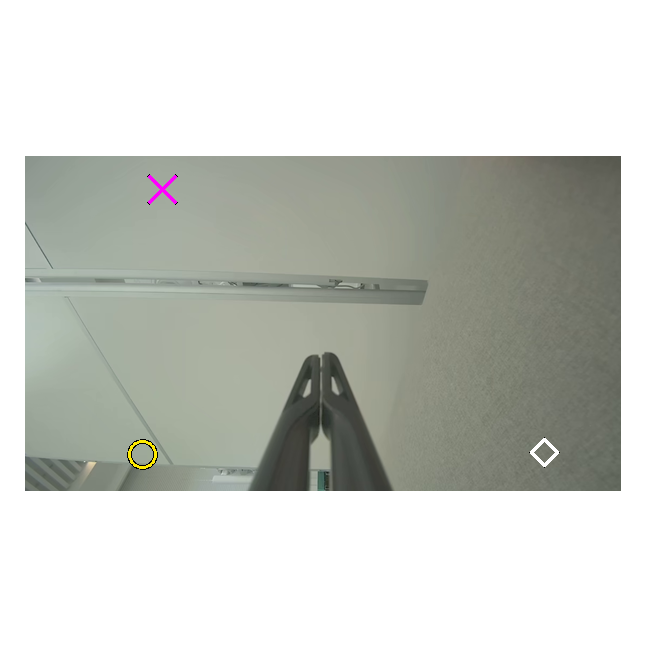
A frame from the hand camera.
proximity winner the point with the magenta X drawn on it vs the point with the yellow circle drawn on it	The point with the magenta X drawn on it.
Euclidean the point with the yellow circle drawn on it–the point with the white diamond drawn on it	143.5 cm.
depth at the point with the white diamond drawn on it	15.5 cm.
